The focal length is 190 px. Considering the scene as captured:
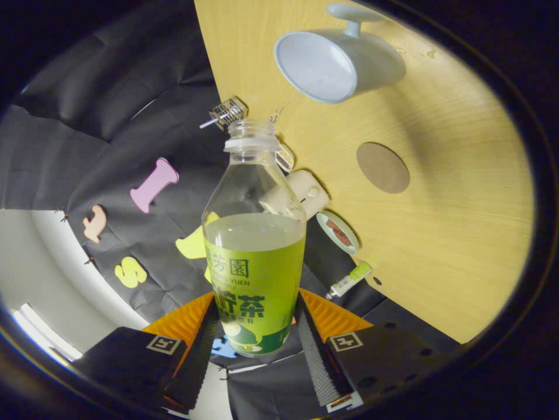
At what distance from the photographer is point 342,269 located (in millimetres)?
870

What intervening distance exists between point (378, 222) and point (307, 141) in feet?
1.048

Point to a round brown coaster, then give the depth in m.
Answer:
(382, 167), 0.301 m

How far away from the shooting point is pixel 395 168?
26.9cm

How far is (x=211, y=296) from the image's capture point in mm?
119

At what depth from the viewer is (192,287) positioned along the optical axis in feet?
2.700

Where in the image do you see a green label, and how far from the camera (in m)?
[254, 256], 0.090 m

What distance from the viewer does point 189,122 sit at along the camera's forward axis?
682 mm

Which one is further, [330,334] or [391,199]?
[391,199]

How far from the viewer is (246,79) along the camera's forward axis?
1.243ft

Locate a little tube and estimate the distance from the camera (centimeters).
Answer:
(351, 279), 65.8 centimeters

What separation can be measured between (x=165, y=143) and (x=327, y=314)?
0.904 metres

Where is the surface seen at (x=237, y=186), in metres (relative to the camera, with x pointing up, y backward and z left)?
(0.014, -0.095, 0.021)

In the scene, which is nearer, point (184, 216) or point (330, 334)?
point (330, 334)

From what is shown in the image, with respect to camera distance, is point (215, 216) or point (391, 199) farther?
point (391, 199)

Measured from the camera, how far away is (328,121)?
0.322 meters

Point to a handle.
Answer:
(353,14)

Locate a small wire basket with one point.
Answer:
(227, 112)

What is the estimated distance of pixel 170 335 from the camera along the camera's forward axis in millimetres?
63

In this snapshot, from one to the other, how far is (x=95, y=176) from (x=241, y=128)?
113.0 cm

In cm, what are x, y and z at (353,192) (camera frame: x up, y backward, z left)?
(5.4, -48.8, -20.6)

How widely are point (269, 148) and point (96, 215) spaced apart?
113.1cm

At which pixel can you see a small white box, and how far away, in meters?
(311, 191), 0.533 meters
